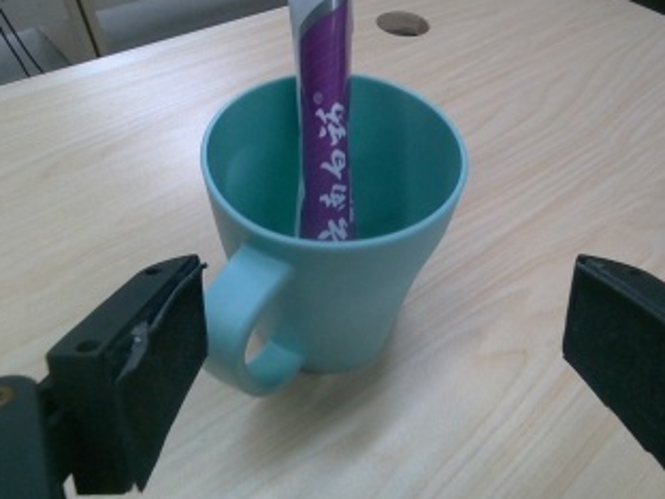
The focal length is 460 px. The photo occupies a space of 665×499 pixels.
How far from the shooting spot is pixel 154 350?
0.245 feet

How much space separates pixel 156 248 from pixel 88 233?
0.131 ft

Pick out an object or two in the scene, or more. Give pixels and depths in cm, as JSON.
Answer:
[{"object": "teal ceramic mug", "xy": [346, 297], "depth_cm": 14.6}, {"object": "purple toothpaste tube", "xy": [325, 133], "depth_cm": 14.9}]

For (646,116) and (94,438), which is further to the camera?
(646,116)

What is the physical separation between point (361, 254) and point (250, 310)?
1.32 inches

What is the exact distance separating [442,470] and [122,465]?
152 millimetres

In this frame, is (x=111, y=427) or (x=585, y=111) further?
(x=585, y=111)

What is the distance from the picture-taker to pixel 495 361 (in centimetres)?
21.6

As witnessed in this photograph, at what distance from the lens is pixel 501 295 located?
239 millimetres

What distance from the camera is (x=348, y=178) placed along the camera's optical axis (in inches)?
6.32

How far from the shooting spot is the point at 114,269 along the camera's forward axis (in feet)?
0.782

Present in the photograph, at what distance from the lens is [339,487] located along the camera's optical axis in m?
0.181

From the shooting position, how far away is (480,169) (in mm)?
301

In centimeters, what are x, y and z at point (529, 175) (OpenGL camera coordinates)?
(12.8, 4.8, -29.9)

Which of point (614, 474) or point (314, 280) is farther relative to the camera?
point (614, 474)

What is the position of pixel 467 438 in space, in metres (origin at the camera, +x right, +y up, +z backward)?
(0.057, -0.080, -0.194)

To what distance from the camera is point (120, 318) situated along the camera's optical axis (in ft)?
0.236

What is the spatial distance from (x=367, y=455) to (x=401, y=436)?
1.7 centimetres
